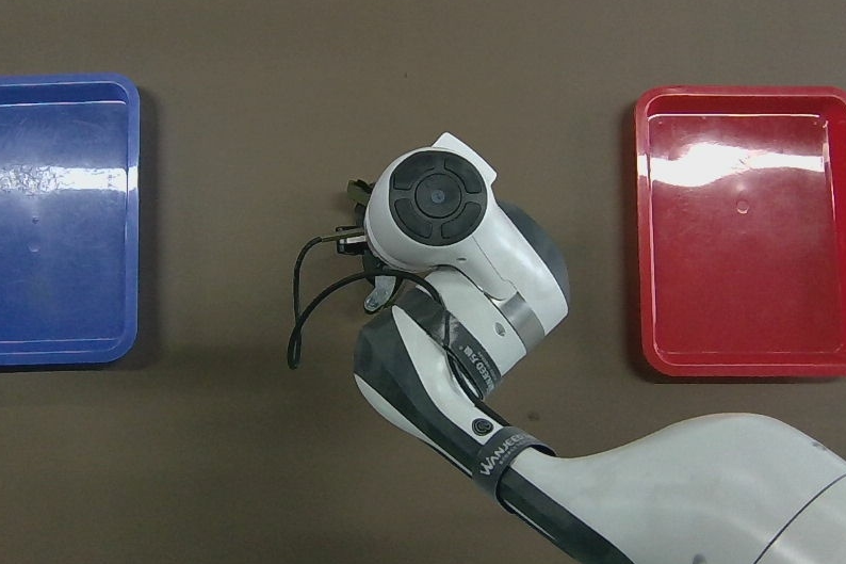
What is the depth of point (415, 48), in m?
0.886
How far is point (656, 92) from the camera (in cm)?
85.0
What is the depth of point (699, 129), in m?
0.875
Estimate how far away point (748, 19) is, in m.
0.885
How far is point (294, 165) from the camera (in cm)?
87.0
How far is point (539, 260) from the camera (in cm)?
53.6
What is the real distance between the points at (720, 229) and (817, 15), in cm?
29.5
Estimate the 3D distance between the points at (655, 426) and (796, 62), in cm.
46.9
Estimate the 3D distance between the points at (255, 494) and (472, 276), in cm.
45.0
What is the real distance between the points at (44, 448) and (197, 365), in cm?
19.2
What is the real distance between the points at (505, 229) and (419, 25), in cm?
44.6
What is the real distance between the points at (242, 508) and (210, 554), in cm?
6.1
